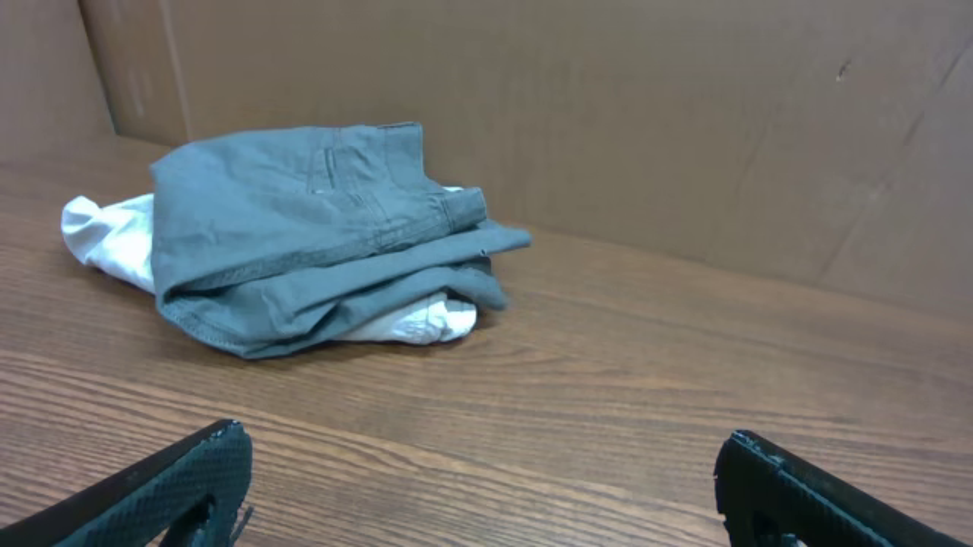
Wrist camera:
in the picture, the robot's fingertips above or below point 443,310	below
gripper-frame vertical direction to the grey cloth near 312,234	down
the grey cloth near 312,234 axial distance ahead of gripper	27.0 centimetres
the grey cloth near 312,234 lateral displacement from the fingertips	left: 13.0 centimetres
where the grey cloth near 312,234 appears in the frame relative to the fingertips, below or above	above
